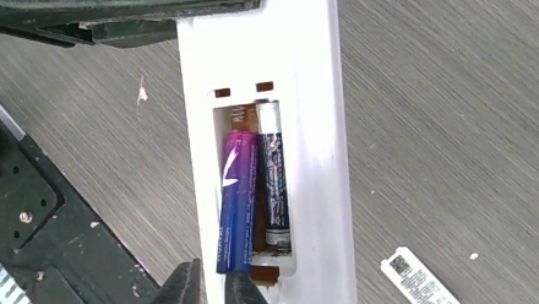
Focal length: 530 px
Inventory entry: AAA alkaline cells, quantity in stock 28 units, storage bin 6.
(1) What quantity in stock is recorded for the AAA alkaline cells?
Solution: The recorded quantity in stock is 28 units.
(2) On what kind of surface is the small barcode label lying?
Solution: A grey, wood-grained surface
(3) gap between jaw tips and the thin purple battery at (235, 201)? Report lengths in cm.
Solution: 2.3 cm
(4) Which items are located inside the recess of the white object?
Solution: Two batteries are inside the recess of the white object.
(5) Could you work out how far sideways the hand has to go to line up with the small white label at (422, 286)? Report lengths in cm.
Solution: Right by 14.3 cm
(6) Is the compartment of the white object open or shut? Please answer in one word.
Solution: Open
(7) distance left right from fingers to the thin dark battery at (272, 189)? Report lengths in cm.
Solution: Right by 1.8 cm
